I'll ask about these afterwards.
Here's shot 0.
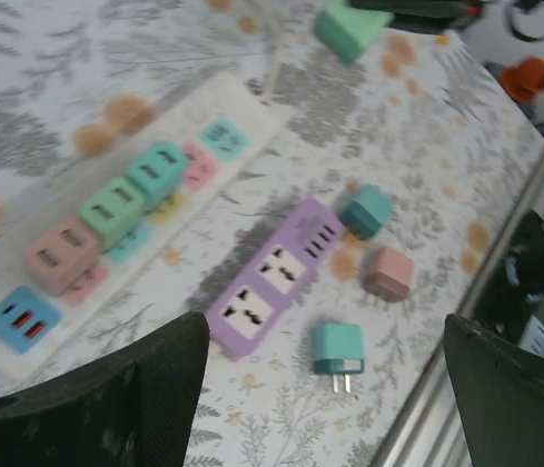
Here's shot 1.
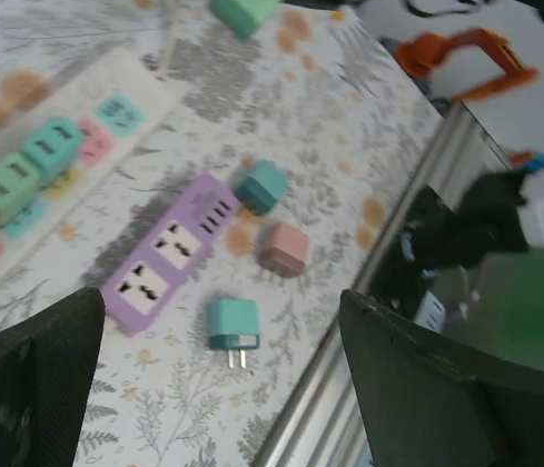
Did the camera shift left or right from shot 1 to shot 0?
left
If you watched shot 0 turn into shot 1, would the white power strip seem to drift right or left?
left
